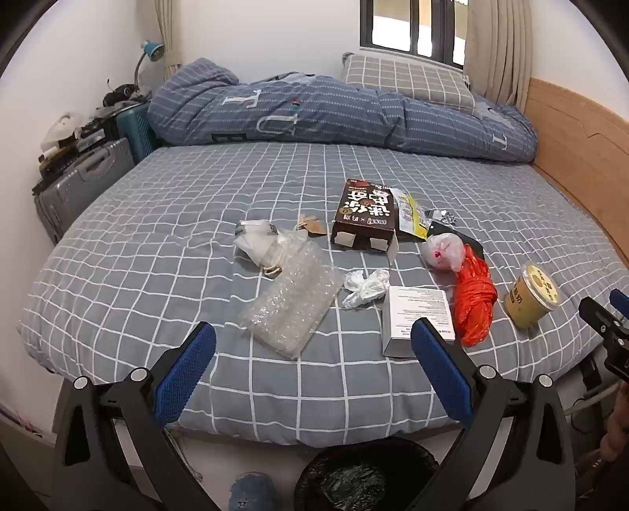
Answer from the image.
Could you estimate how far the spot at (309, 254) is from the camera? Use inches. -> Roughly 12.7 in.
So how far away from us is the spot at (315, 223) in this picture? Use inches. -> Roughly 15.9 in.
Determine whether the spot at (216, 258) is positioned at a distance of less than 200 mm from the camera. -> Nope.
